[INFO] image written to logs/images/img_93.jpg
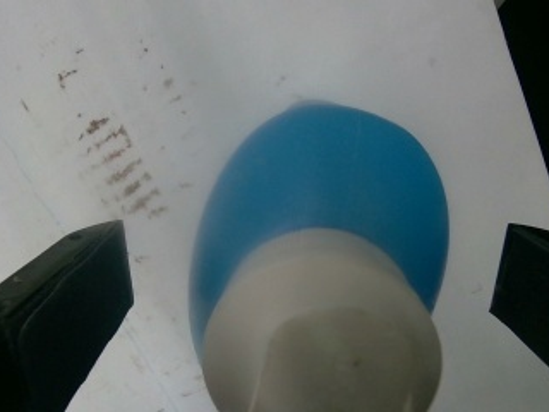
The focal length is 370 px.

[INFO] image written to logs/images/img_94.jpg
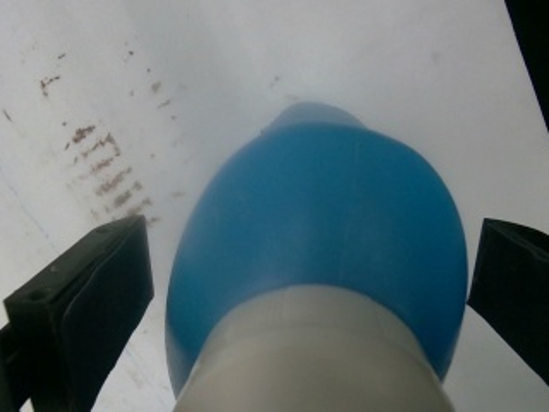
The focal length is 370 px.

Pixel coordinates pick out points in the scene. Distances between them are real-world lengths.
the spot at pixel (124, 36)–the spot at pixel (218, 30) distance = 53 millimeters
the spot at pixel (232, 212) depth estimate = 58 millimeters
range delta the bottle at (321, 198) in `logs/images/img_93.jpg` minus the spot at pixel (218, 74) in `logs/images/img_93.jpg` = -159 millimeters
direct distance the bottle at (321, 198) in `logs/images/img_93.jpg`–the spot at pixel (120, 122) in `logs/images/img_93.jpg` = 206 millimeters
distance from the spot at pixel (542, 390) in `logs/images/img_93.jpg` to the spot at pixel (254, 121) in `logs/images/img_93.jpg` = 268 millimeters
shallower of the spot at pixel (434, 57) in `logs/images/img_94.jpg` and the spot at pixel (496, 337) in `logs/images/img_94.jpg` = the spot at pixel (434, 57) in `logs/images/img_94.jpg`
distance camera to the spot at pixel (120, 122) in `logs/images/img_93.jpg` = 233 millimeters
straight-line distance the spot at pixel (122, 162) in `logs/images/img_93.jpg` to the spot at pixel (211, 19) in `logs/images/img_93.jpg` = 104 millimeters
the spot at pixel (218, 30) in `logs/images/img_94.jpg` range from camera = 202 millimeters
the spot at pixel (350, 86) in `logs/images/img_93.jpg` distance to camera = 218 millimeters
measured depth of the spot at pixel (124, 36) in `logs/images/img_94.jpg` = 206 millimeters
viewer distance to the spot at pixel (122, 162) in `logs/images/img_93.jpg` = 239 millimeters
